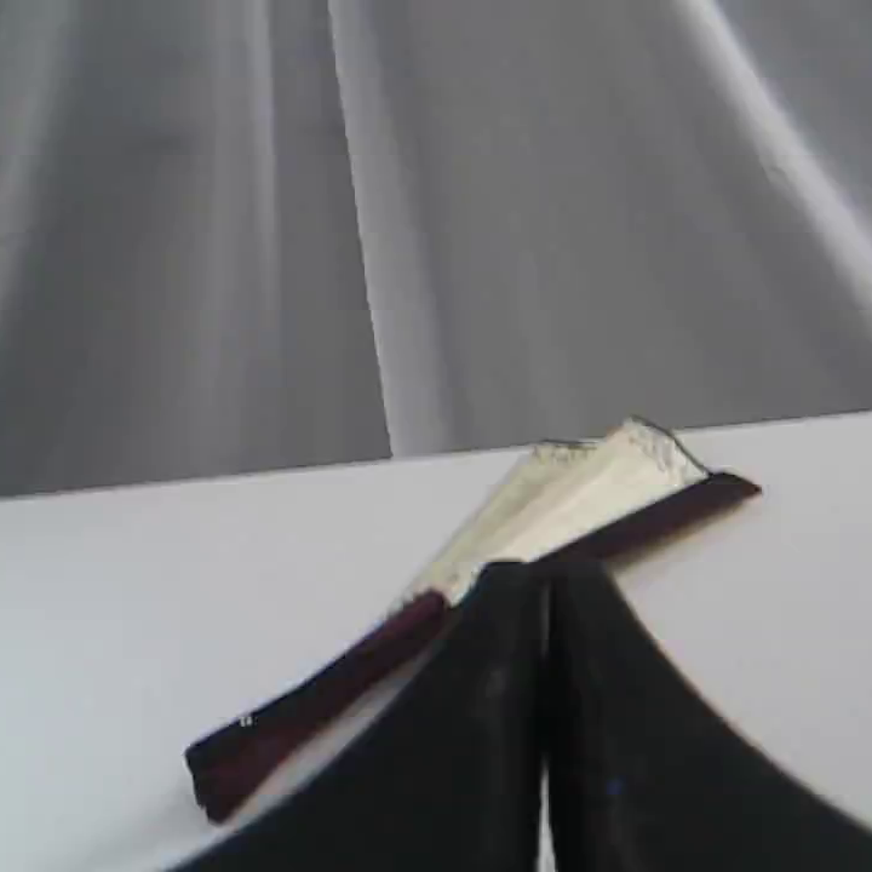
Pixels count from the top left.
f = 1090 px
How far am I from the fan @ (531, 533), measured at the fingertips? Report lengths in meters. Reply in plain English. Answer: 0.447 m.
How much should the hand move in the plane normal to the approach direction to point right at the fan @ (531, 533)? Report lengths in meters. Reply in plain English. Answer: Shift 0.001 m to the left and 0.198 m down.
